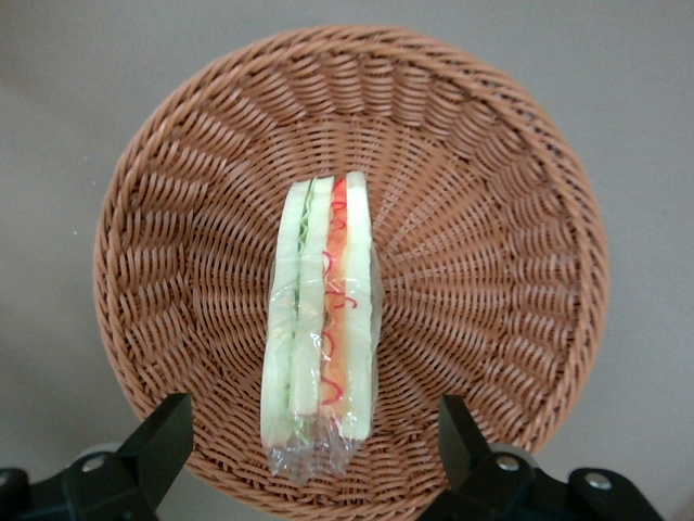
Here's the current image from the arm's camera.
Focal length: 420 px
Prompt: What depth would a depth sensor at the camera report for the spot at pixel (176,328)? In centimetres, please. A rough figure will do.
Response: approx. 28 cm

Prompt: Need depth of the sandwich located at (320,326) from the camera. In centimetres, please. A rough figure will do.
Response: approx. 18 cm

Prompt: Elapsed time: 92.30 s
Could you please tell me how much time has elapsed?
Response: 92.30 seconds

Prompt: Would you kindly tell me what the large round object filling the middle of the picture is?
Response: It is a round woven wicker basket.

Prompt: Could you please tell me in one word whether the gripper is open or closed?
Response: Open

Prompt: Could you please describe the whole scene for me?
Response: A round, brown wicker basket sits on a plain grey surface, seen from above. Inside it lies a white-bread sandwich in clear wrapping, with green and orange-red filling showing between the slices. Two black gripper fingers reach in from the bottom corners of the picture.

